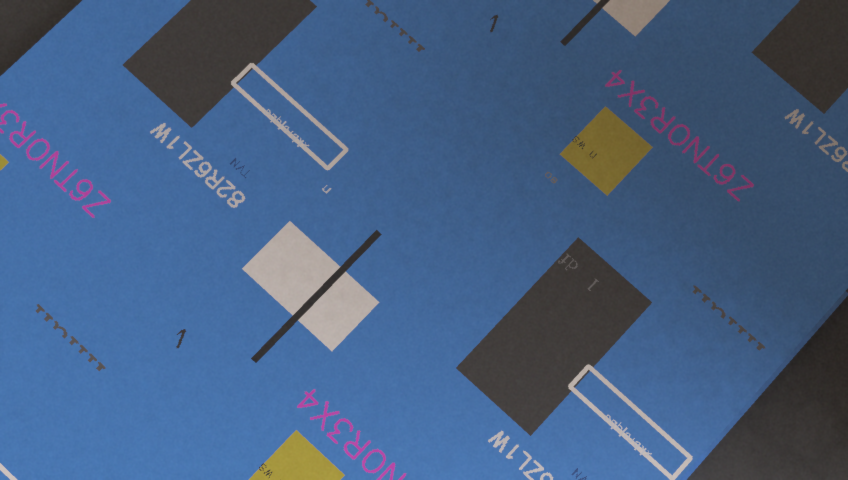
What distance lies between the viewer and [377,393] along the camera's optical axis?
0.351m

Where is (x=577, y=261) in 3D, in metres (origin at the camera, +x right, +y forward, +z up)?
(0.031, 0.361, -0.004)

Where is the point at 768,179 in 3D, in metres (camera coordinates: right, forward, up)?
(0.070, 0.368, 0.012)

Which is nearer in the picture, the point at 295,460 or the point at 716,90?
the point at 295,460

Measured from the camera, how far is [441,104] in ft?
1.208

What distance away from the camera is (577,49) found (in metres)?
0.373

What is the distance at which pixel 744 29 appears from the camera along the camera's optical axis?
37.7 cm

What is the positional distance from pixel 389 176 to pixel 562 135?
0.037 meters

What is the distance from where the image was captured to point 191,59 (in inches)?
14.48

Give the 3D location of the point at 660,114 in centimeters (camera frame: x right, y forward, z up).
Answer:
(4.9, 37.0, 2.6)

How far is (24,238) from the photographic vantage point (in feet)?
1.166

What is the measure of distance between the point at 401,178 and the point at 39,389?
3.25 inches

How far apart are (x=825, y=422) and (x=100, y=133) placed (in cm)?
15.9

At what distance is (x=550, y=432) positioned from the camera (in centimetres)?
35.1

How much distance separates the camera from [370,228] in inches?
14.17

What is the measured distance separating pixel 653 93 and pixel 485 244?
0.158ft

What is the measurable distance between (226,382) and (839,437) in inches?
4.93

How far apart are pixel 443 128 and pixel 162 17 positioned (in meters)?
0.062

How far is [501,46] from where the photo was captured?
0.372 meters
